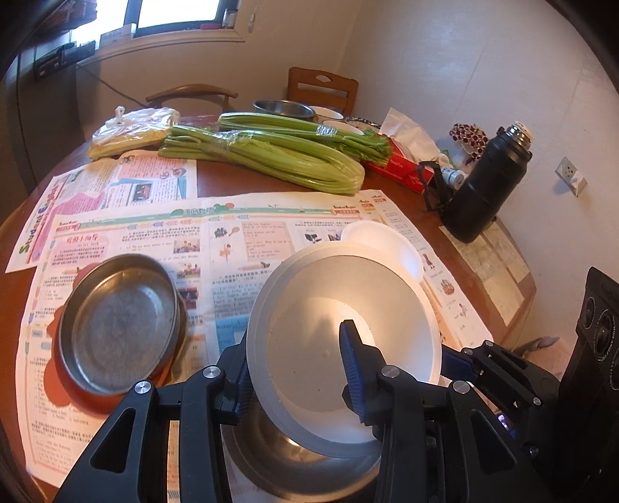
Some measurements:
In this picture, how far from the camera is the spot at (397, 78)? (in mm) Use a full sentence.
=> The spot at (397, 78) appears at a camera distance of 817 millimeters.
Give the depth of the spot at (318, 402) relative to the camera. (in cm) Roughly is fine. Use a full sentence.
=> From the viewpoint of this photo, the spot at (318, 402) is 12 centimeters away.
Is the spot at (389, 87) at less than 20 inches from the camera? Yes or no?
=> no
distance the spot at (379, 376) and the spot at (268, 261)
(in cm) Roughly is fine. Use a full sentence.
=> Measured point to point, the spot at (379, 376) and the spot at (268, 261) are 22 centimeters apart.
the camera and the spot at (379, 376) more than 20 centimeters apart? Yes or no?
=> no
